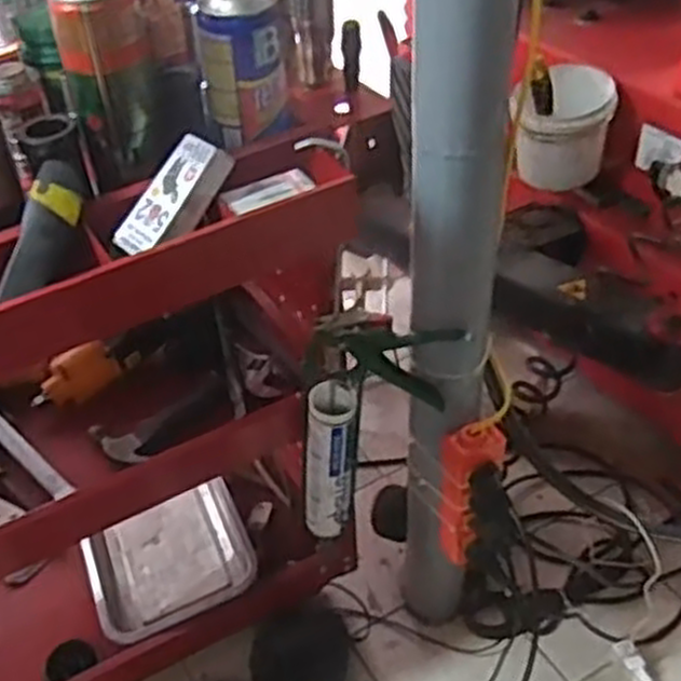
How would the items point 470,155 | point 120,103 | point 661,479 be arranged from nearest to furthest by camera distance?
point 120,103
point 470,155
point 661,479

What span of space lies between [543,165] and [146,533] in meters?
0.748

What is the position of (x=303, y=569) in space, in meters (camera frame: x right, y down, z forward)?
(-0.050, 0.307, 1.148)

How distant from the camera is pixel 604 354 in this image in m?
1.102

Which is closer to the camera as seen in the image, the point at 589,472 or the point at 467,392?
the point at 467,392

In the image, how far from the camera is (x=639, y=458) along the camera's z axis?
136.9cm

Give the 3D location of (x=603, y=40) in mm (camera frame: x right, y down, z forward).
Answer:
(379, -436, 1315)

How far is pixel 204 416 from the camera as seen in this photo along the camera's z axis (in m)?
0.950

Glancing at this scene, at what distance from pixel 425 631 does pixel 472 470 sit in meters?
0.360

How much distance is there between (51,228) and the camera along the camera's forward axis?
617 mm

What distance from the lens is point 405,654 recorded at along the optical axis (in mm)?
1145

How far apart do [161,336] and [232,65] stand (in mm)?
391

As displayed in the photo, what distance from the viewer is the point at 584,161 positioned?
3.863 feet

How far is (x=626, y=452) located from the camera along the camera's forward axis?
1.378 m

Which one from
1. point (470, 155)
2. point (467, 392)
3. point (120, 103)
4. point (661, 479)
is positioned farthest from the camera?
point (661, 479)

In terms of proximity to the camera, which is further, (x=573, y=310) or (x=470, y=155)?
(x=573, y=310)

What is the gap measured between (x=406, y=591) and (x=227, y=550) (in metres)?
0.252

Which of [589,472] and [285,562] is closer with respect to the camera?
[285,562]

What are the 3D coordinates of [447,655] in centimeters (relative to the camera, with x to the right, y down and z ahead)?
(14.0, 41.9, 115.5)

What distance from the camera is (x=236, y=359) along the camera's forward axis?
1015mm

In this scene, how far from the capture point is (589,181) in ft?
4.106

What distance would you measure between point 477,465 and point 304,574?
1.147ft

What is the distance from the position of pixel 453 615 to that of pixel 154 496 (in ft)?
1.515
